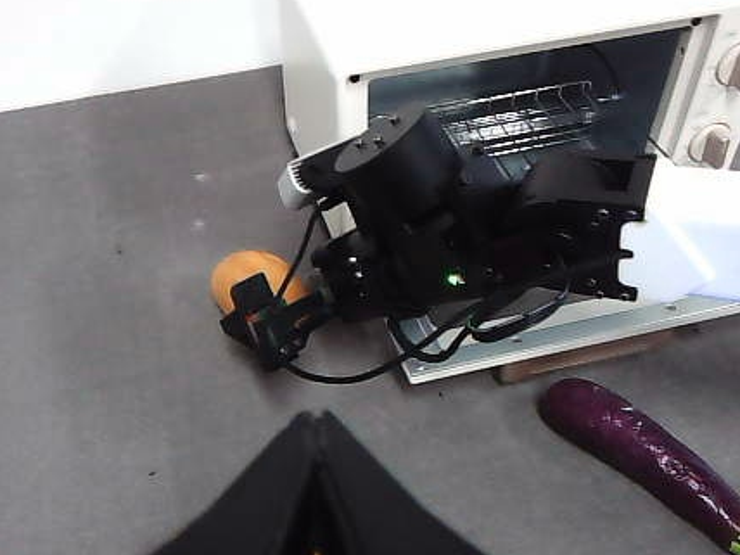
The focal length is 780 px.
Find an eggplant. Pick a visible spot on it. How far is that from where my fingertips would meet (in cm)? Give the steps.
Where the fingertips would meet: pixel (320, 468), depth ≈ 12.3 cm
Eggplant: pixel (595, 417), depth ≈ 52.6 cm
Forward = object depth − fingertip depth = 52.6 − 12.3 = 40.3 cm
Right of the fingertips ≈ 18.7 cm
Down from the fingertips ≈ 6.3 cm
Straight-line distance = √(forward² + right² + down²) = √(40.3² + 18.7² + 6.3²) = 44.9 cm
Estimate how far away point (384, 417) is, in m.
0.571
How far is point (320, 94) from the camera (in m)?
0.605
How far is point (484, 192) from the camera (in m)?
0.424
